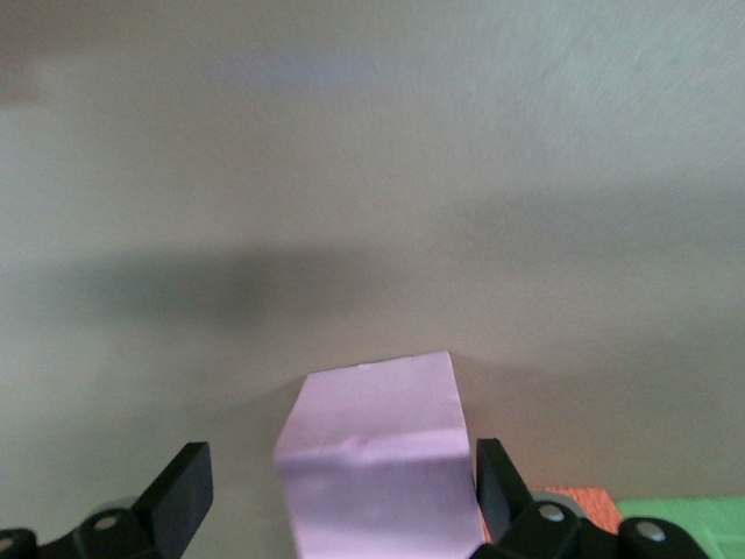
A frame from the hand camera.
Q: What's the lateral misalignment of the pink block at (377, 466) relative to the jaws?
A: 1cm right
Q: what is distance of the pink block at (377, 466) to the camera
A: approx. 14cm
